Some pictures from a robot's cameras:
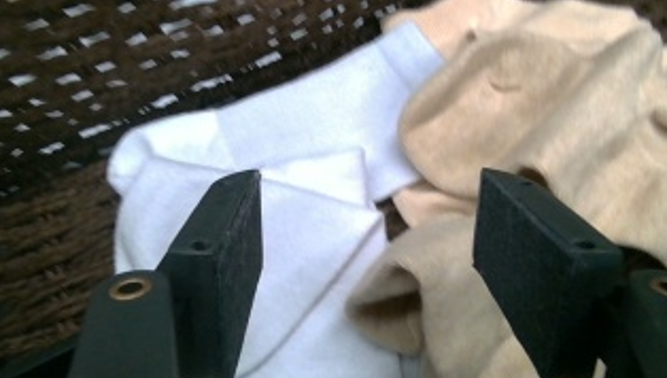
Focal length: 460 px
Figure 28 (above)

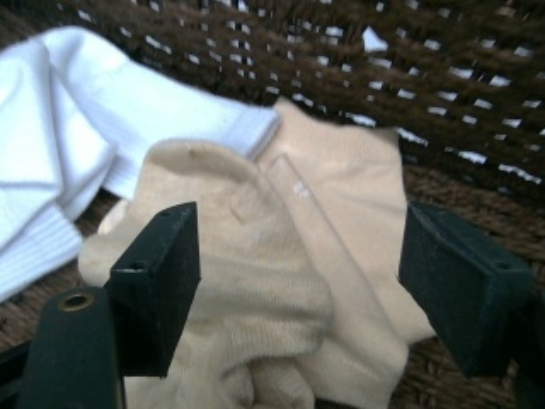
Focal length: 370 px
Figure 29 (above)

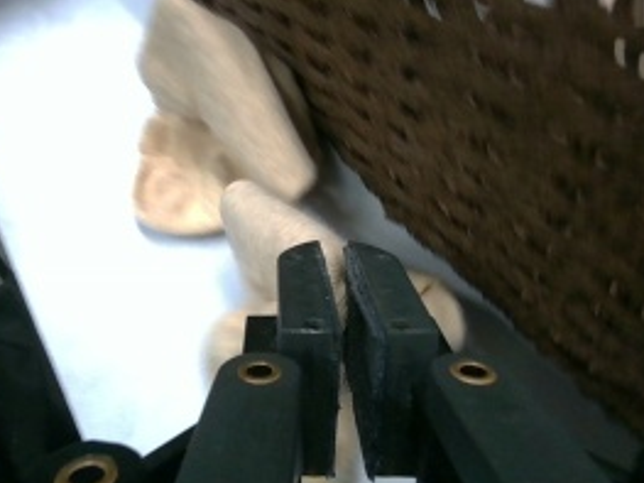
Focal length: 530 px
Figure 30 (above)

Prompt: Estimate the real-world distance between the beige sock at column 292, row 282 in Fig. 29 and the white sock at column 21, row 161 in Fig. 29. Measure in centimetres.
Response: around 13.0 cm

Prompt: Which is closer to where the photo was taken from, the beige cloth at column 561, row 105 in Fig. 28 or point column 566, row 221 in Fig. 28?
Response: point column 566, row 221 in Fig. 28

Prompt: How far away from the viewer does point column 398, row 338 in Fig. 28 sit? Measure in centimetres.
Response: around 15.3 cm

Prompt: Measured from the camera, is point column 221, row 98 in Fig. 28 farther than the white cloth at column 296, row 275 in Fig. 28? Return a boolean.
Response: true

